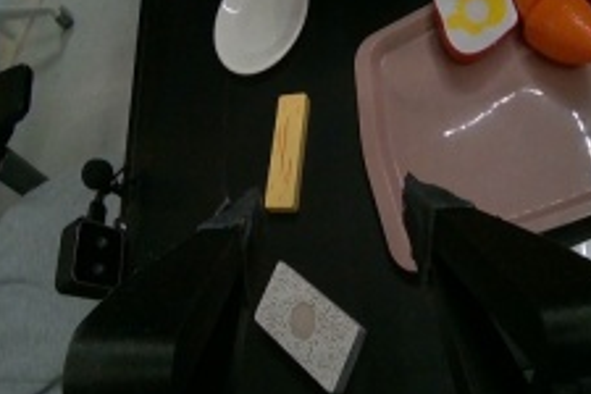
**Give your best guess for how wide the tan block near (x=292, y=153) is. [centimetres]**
2.8 cm or so.

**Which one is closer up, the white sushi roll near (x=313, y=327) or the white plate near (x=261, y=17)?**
The white sushi roll, by the look of it.

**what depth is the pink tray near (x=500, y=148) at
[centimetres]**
That's 28.8 cm.

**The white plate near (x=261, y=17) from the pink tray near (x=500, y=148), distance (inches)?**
Close to 9.7 in.

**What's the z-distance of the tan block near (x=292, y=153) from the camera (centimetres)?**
Roughly 34.3 cm from the viewpoint.

